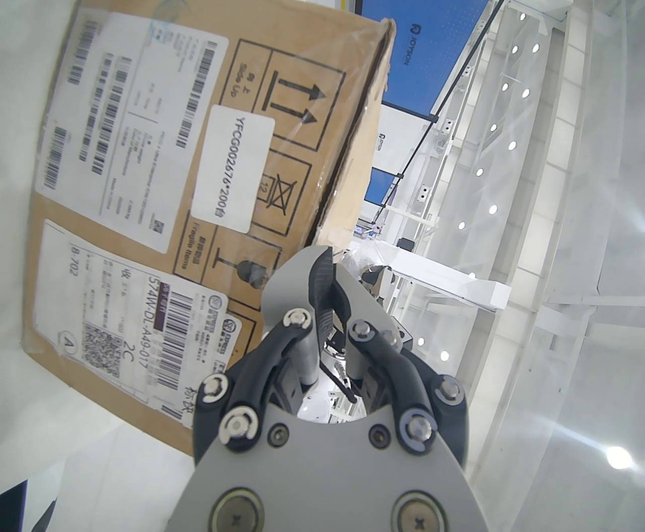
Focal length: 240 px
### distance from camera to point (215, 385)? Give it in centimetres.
7.0

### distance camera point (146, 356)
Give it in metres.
0.125

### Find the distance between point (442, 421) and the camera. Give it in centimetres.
6.2

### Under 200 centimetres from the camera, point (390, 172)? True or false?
false

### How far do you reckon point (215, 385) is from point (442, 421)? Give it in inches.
2.6

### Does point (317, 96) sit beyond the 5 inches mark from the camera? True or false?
false

